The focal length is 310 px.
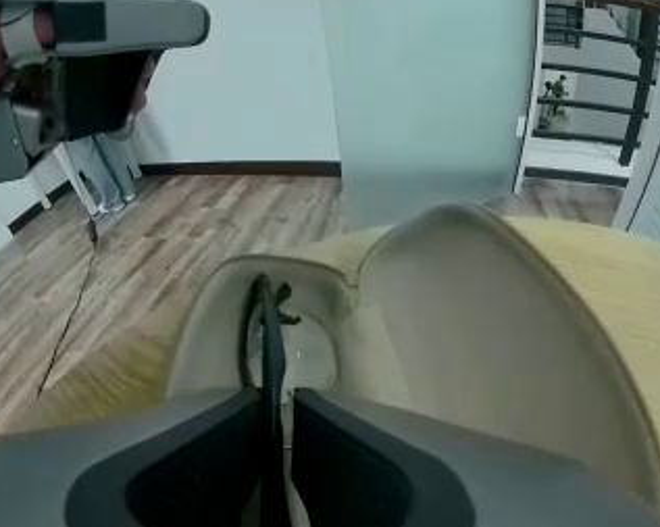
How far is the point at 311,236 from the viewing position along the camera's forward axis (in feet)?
4.572

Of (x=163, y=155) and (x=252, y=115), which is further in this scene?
(x=163, y=155)

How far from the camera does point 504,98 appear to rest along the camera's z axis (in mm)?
1141

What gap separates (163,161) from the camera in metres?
1.990

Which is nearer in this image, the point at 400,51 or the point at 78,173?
the point at 400,51

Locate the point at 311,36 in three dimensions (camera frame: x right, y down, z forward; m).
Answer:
(-0.058, -1.062, 1.266)

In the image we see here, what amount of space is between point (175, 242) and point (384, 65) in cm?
122.0

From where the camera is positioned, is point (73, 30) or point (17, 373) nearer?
point (73, 30)

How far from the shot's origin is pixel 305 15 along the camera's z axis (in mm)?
1202

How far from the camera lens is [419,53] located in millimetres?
886

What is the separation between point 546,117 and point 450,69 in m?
0.942

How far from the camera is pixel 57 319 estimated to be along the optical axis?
1094 millimetres

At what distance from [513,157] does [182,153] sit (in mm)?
1967

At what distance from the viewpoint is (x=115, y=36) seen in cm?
10.1

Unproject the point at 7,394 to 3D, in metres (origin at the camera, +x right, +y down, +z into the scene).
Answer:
(-1.218, 0.555, 0.806)

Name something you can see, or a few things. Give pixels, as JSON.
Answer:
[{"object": "glasses", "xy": [267, 323]}]

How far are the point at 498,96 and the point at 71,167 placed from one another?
238.6 cm

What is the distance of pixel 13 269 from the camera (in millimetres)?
1398
